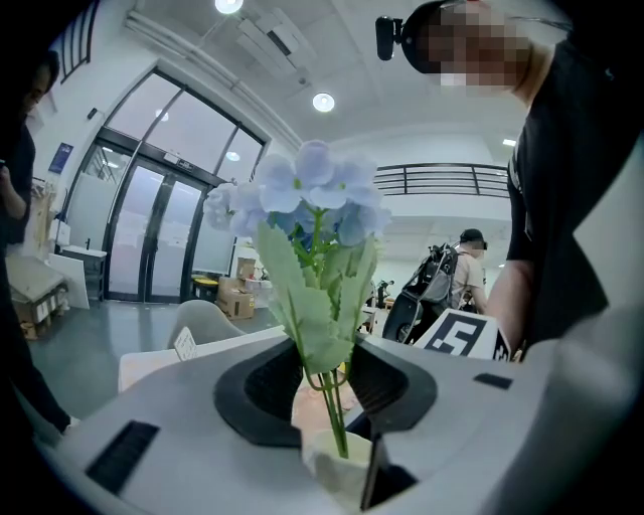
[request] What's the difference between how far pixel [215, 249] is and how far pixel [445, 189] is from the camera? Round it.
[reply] Looks like 0.5 m.
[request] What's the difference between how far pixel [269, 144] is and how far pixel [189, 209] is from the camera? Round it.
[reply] Looks like 1.2 m.
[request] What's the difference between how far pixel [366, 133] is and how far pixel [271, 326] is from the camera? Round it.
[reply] Looks like 0.9 m.
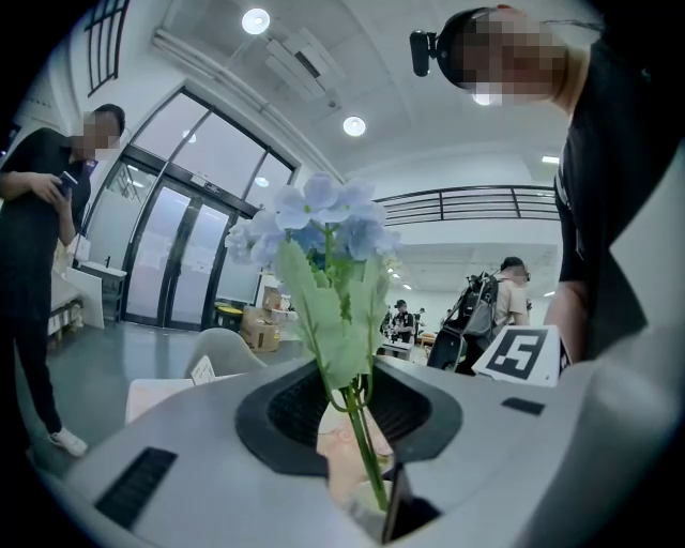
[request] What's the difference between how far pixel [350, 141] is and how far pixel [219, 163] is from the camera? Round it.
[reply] Looks like 1.3 m.
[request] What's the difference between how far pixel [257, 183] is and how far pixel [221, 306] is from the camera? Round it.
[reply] Looks like 0.6 m.
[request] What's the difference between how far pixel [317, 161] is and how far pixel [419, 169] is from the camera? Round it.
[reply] Looks like 0.6 m.
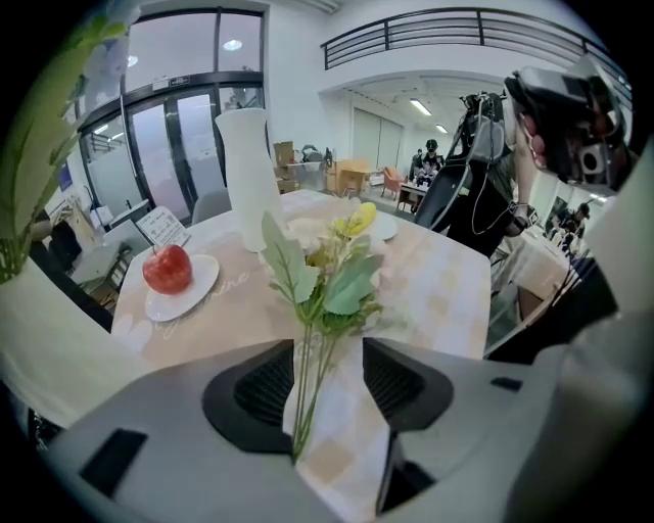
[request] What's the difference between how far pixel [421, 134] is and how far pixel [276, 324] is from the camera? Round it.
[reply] Looks like 4.1 m.
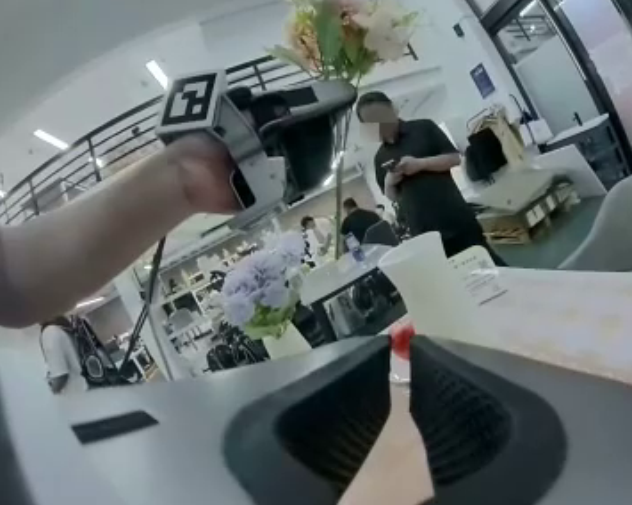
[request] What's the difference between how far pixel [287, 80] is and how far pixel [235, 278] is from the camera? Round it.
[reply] Looks like 3.1 m.
